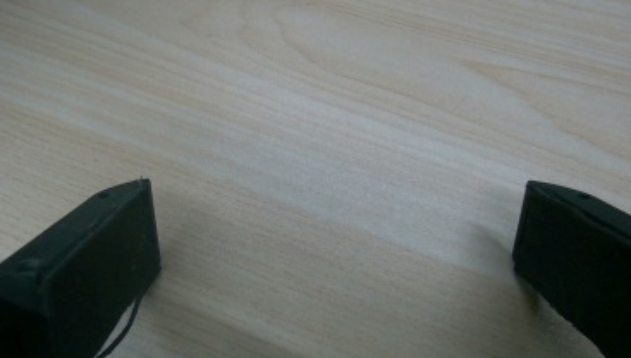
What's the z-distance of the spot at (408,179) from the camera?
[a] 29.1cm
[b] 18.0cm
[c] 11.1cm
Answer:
[c]
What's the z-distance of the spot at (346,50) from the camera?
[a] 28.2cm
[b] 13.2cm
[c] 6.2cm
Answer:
[b]
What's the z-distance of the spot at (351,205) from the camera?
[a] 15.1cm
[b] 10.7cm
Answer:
[b]
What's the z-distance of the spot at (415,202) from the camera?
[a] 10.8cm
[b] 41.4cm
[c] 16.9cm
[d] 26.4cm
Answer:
[a]
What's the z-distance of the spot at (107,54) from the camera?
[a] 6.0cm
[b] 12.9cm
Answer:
[b]
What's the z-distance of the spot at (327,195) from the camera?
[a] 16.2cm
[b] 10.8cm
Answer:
[b]
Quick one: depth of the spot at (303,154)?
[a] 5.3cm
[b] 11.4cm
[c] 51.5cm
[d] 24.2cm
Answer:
[b]
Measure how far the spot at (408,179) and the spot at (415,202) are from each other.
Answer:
0.7cm
